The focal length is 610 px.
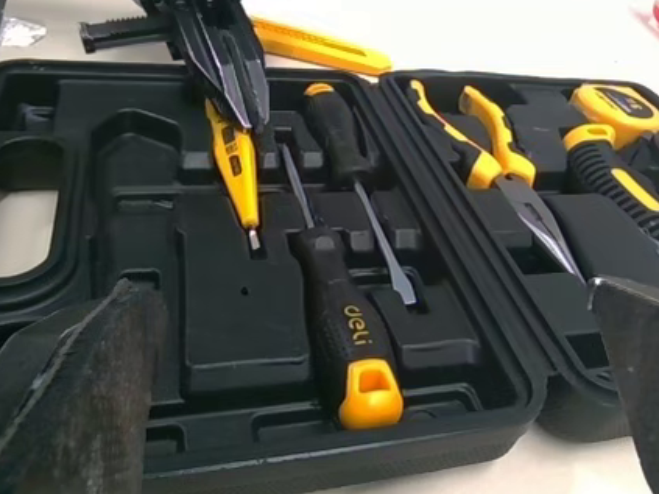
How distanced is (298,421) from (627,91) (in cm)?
30.5

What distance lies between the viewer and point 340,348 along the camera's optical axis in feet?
0.629

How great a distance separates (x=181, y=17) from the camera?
29.1 centimetres

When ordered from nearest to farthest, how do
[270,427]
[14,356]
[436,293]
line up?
[14,356] < [270,427] < [436,293]

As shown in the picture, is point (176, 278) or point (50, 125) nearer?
point (176, 278)

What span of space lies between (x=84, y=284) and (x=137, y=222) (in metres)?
0.049

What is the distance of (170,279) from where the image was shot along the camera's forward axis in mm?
226

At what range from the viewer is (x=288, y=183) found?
0.279 meters

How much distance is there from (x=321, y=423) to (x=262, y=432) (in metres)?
0.018

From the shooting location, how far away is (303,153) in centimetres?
28.5

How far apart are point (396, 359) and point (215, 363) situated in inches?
2.31

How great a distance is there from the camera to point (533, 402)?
0.598 ft

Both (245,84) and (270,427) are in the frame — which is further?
(245,84)

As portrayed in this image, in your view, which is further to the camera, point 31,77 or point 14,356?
point 31,77

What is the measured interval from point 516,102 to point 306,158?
0.488 feet

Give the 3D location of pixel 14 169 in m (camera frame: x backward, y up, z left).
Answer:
(-0.251, 0.032, 0.129)

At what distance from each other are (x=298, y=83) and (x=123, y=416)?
27.0 cm

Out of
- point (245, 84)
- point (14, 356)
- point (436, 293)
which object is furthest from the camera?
point (245, 84)

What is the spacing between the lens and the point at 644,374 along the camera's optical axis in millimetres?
84

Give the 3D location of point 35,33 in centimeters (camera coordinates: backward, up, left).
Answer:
(-38.0, 13.3, 18.3)

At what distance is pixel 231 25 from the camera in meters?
0.294

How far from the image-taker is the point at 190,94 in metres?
0.309

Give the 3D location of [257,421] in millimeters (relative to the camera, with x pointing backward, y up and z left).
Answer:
(-187, -53, 22)
